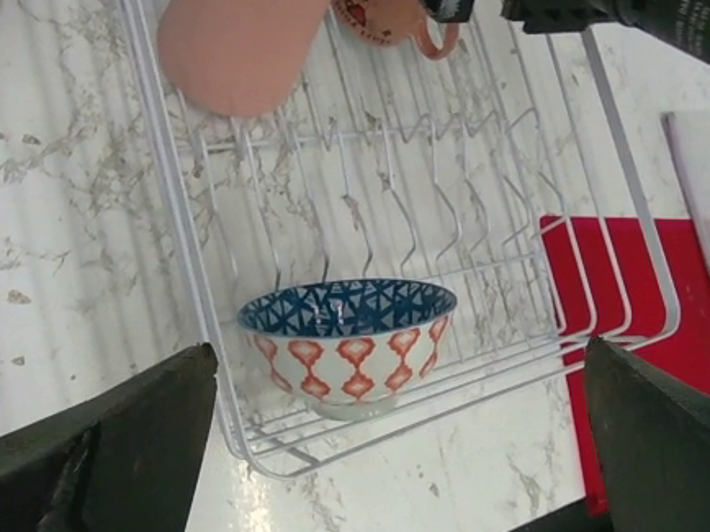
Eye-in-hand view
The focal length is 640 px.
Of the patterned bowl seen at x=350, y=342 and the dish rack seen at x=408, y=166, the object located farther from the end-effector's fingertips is the dish rack.
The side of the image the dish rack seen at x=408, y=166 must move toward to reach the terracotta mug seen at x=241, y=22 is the left.
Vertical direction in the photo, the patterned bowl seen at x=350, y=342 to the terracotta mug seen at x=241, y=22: up.
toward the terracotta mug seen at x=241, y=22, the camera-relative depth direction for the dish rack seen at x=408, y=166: closer
